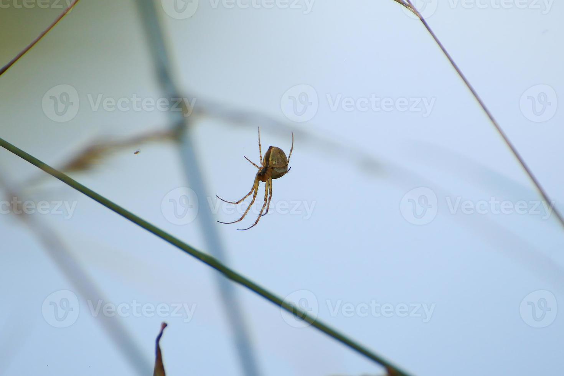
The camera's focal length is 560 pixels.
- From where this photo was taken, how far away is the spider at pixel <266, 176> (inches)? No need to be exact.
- ~4 inches
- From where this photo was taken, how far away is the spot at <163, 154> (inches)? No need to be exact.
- ~4 inches
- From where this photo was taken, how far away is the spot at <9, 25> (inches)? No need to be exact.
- ~4 inches
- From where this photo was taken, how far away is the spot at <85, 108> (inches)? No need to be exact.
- ~4 inches
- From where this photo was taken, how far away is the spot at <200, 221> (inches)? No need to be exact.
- ~4 inches
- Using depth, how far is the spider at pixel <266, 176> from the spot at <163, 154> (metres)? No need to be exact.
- ~0.02 metres
